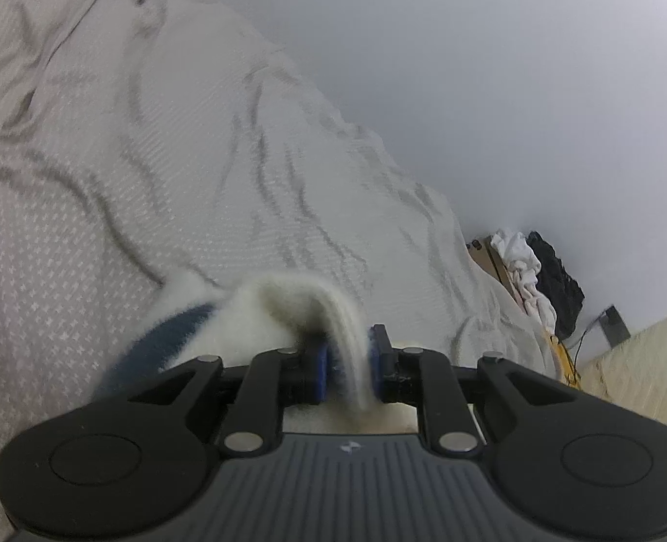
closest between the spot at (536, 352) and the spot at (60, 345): The spot at (60, 345).
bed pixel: (109, 162)
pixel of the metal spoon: Not in view.
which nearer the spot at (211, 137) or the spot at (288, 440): The spot at (288, 440).
